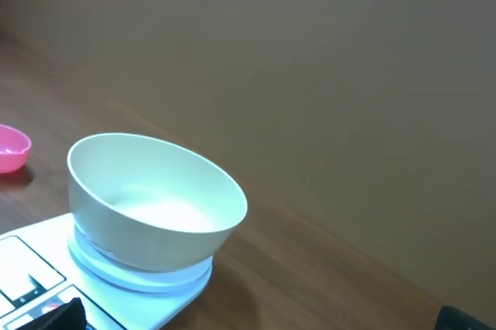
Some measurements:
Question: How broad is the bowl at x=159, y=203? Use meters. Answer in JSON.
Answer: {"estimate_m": 0.132}

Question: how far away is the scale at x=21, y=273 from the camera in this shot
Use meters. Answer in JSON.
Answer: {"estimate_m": 0.279}

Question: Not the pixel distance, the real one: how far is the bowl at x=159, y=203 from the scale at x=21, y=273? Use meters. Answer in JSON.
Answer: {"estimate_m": 0.150}

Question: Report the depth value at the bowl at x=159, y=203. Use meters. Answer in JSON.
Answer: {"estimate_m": 0.399}

